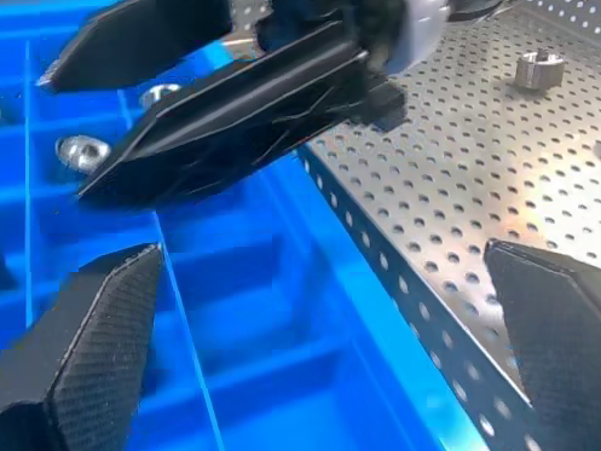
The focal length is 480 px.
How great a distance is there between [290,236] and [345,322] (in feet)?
0.155

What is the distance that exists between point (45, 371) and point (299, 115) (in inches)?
3.14

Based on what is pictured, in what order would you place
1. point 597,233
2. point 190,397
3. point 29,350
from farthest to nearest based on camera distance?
1. point 597,233
2. point 190,397
3. point 29,350

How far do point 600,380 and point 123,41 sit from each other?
0.541 feet

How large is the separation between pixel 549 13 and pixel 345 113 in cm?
55.0

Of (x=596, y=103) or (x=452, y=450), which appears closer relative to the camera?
(x=452, y=450)

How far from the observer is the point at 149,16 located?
0.161 m

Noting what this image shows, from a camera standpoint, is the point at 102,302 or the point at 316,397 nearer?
the point at 102,302

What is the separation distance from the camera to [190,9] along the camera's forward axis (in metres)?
0.166

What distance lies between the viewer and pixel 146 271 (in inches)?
3.62

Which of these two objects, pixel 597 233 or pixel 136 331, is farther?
pixel 597 233

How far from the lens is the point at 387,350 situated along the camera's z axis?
147mm

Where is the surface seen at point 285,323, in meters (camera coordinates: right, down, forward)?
(-0.006, 0.041, 0.198)

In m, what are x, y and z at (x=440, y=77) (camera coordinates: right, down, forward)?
(0.125, -0.132, 0.427)

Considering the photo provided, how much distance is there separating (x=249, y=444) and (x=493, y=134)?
11.77 inches

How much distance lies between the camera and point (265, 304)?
203 millimetres

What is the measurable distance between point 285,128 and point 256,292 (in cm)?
10.6

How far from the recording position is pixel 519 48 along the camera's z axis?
48.2 centimetres

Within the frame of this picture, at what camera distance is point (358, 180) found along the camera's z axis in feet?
1.009

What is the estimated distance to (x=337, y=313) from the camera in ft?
0.553

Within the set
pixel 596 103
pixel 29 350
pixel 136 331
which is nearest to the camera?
pixel 29 350

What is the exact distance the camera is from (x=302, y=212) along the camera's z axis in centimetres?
18.8

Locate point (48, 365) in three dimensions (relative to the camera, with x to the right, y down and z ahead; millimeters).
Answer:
(-33, 18, 60)
